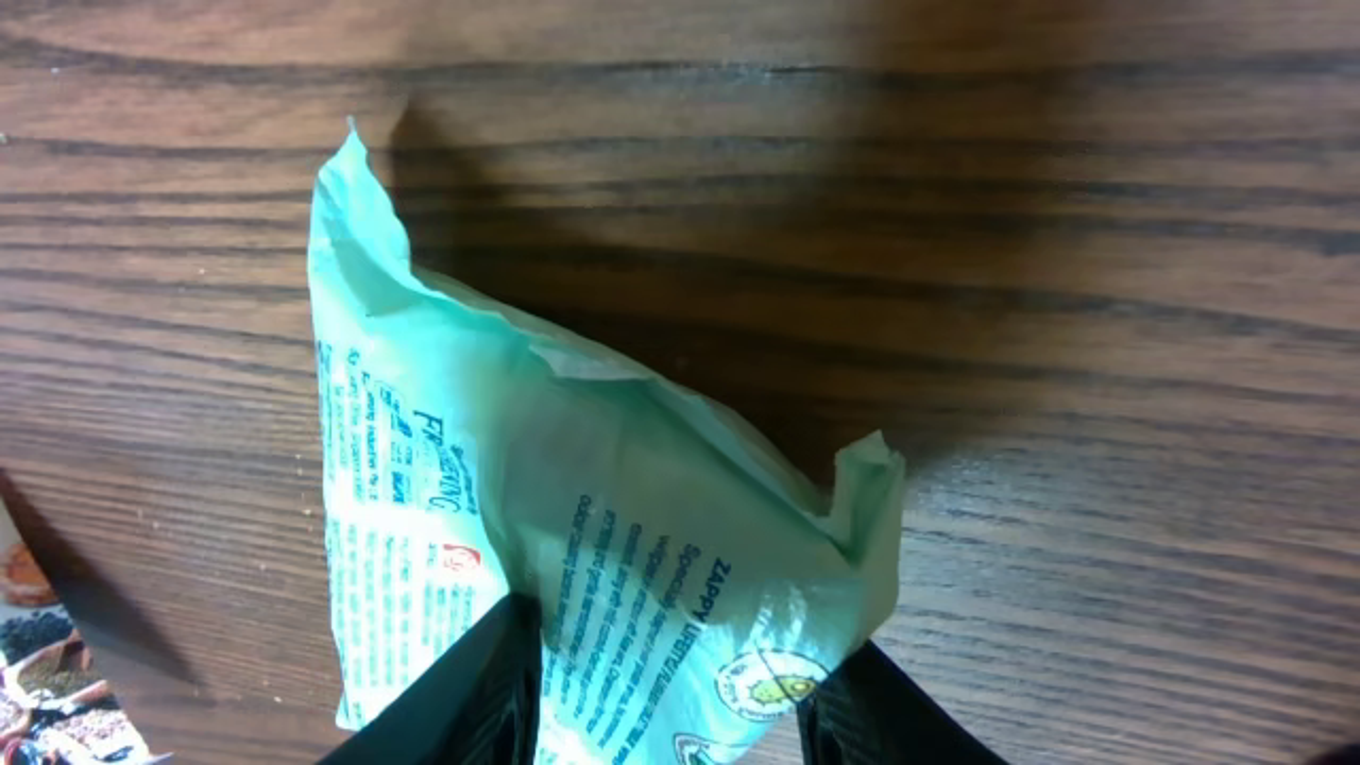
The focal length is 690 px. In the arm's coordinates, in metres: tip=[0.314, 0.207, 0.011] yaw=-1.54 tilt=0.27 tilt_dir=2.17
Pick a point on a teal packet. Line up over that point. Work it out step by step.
Teal packet: at (545, 477)
Where the gripper would land: (672, 632)
Gap right in the picture ≈ -0.014 m
Gap up in the picture ≈ 0.027 m
Picture right, in the arm's axes = (cos(yaw), sin(yaw)) = (cos(-1.54), sin(-1.54)) = (0.031, -1.000)
Picture up, in the arm's axes = (-sin(yaw), cos(yaw)) = (1.000, 0.031)
Move = gap right × picture right + gap up × picture up = -0.014 × (0.031, -1.000) + 0.027 × (1.000, 0.031) = (0.027, 0.015) m
Goal = tip + move = (0.314, 0.207) + (0.027, 0.015) = (0.341, 0.222) m
Length of the move = √(0.027² + 0.015²) = 0.031 m
Lined up before the move (within 0.02 m)? 0.031 ≥ 0.02, so no
